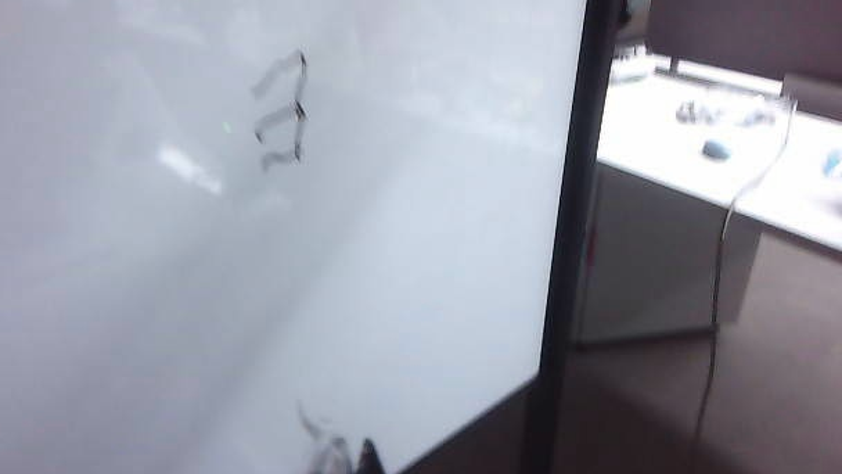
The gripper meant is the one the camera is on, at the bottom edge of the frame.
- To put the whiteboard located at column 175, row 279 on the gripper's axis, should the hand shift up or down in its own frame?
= down
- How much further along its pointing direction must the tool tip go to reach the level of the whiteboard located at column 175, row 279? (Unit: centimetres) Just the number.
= 26.0
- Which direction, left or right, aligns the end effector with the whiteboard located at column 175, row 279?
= left
